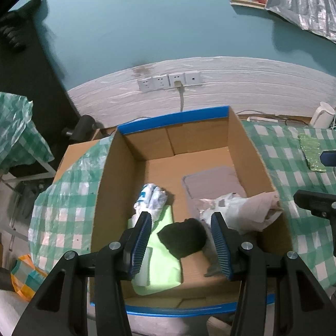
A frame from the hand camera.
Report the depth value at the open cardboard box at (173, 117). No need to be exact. 29 centimetres
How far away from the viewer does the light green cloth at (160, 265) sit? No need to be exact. 22 centimetres
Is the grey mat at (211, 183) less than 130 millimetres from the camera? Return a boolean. false
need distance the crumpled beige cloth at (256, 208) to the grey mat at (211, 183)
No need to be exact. 13 centimetres
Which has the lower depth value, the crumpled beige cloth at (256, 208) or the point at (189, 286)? the crumpled beige cloth at (256, 208)
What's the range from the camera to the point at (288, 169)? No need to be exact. 27 centimetres
